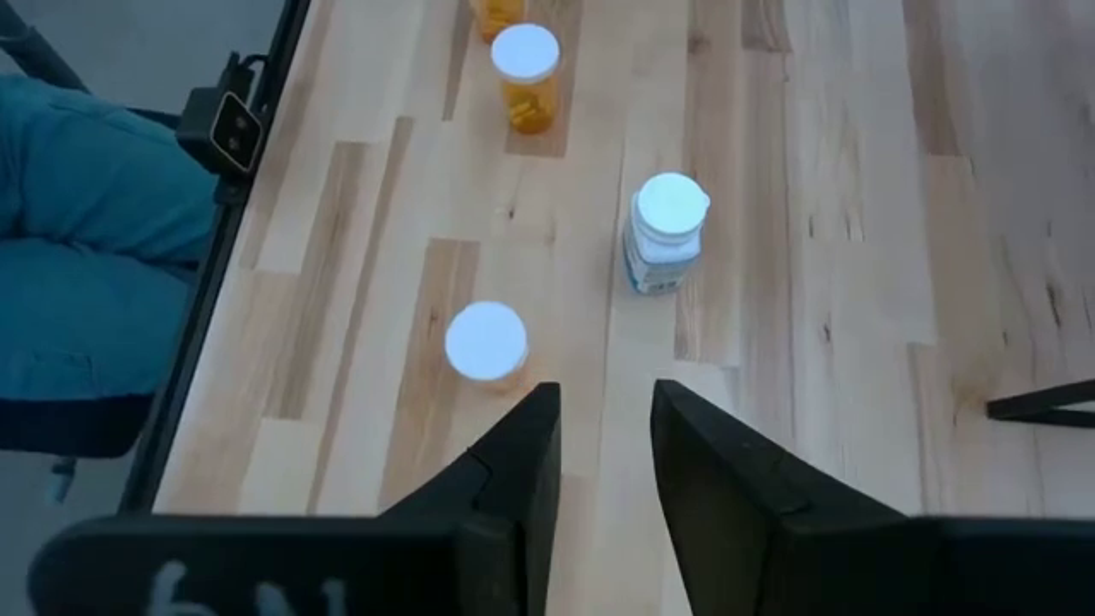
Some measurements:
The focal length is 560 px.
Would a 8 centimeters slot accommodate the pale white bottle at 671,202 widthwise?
yes
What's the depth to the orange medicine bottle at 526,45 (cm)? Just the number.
37.3
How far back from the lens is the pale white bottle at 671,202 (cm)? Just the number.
31.2
